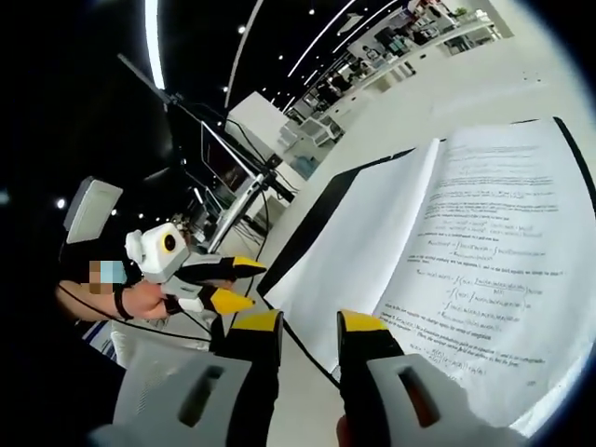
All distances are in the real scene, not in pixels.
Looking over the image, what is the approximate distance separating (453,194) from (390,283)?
0.103 metres

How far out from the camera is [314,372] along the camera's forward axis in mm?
147

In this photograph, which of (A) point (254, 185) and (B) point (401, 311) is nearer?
(B) point (401, 311)

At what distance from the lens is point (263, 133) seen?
4017mm

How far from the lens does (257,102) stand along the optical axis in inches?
158.21

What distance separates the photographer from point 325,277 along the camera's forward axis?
0.234m

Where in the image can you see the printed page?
(494,252)

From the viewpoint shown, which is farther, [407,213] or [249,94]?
[249,94]

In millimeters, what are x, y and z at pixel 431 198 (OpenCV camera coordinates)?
(125, -29, 165)

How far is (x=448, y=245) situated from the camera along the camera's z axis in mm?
124

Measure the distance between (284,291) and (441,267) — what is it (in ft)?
0.743

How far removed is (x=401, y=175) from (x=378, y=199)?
0.048 meters

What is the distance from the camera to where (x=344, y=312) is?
107 mm

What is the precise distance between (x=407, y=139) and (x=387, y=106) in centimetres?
36.6

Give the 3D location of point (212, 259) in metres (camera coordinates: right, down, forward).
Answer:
(-0.137, 0.047, 0.263)

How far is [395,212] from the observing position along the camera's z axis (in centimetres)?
20.4

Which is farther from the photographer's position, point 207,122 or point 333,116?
point 333,116

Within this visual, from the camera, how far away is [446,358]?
0.074 m
